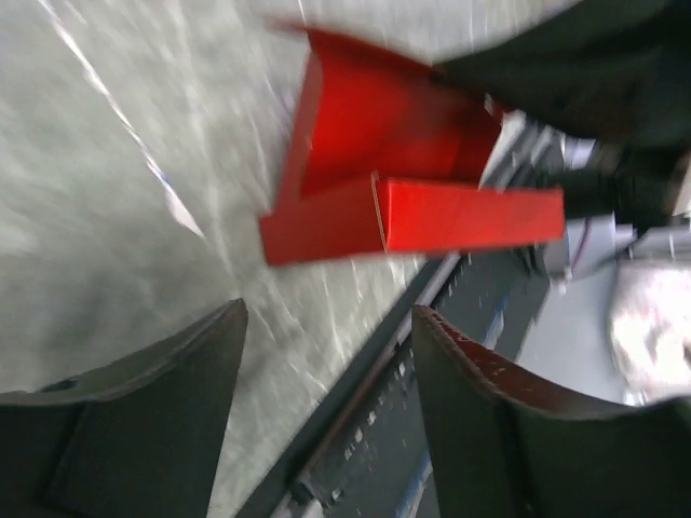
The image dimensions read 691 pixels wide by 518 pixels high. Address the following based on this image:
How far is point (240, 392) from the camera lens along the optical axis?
18.4cm

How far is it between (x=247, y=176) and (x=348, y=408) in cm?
13.6

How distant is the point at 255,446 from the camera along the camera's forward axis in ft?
0.61

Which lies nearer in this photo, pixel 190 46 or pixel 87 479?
pixel 87 479

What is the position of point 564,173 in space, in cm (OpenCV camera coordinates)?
(22.6, -9.1, 43.2)

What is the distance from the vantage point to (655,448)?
36 mm

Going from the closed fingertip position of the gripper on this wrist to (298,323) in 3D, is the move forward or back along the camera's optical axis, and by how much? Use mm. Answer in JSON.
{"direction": "forward", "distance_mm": 61}

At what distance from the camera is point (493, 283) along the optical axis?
36.4cm

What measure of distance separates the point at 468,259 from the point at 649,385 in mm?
472

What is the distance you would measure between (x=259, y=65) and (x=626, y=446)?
0.21 metres

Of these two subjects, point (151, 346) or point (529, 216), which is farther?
point (529, 216)

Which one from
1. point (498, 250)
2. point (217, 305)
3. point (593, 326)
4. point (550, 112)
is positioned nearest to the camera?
point (550, 112)

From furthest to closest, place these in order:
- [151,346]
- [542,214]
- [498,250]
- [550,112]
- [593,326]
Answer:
[593,326]
[498,250]
[542,214]
[550,112]
[151,346]

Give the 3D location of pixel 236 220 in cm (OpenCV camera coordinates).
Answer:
(-4.8, -1.8, 19.1)

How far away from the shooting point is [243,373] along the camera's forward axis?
186 mm

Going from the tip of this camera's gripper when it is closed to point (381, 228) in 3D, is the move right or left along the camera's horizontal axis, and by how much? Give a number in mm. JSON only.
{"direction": "right", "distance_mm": 18}

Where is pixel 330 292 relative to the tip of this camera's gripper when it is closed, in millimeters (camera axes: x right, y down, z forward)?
(-1, -1, 79)

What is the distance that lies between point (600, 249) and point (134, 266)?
0.66 m

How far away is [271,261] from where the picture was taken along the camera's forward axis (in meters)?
0.20

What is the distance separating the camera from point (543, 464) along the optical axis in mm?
54

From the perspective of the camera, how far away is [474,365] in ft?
0.29

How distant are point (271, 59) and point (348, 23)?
7.6 cm

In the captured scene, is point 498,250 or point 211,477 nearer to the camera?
point 211,477

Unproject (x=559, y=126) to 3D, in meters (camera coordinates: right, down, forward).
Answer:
(0.078, -0.049, 0.151)

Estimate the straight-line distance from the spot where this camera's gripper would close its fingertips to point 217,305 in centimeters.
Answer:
5.7

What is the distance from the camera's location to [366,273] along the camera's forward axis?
0.821 feet

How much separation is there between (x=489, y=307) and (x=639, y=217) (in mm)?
167
